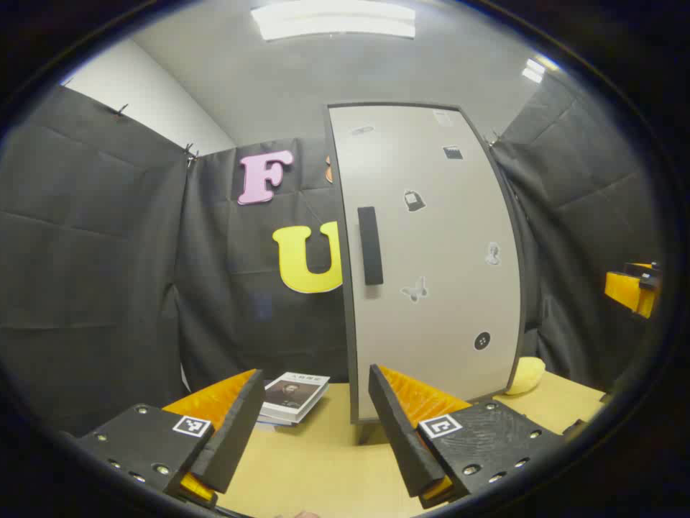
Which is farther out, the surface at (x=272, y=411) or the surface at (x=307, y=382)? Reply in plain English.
Probably the surface at (x=307, y=382).
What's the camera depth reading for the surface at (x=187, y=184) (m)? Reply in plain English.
Close to 1.01 m.
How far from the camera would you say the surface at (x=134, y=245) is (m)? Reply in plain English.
Approximately 0.68 m.
